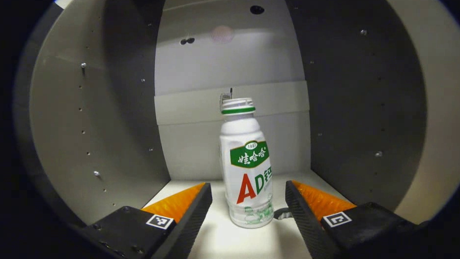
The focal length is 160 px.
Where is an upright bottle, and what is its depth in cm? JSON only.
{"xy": [247, 171], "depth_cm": 15.0}
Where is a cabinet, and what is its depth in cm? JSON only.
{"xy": [365, 92], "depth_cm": 15.0}
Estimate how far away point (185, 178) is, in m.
0.333
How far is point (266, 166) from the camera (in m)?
0.161
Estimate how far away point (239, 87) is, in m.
0.332
